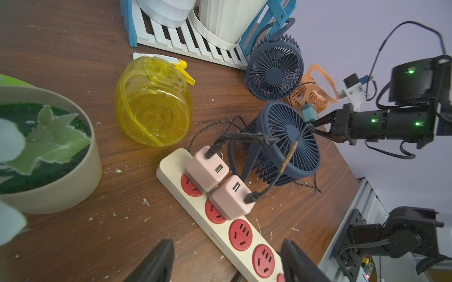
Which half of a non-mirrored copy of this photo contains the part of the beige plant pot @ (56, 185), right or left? left
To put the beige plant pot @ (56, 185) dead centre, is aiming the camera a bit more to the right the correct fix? no
